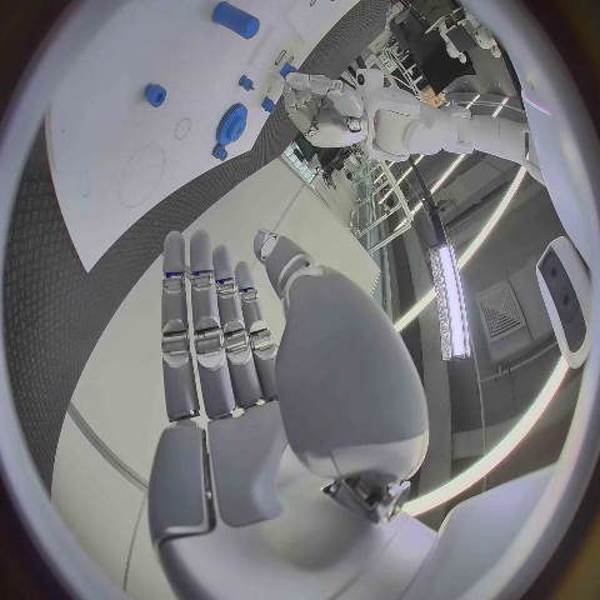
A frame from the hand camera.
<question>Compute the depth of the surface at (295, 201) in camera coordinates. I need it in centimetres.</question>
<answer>141 cm</answer>
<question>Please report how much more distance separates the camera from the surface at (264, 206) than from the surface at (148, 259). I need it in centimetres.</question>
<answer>106 cm</answer>
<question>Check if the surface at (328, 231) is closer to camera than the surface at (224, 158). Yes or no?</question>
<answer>no</answer>
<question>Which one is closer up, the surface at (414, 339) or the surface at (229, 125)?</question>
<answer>the surface at (229, 125)</answer>
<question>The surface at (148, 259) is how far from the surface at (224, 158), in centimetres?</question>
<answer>20 cm</answer>
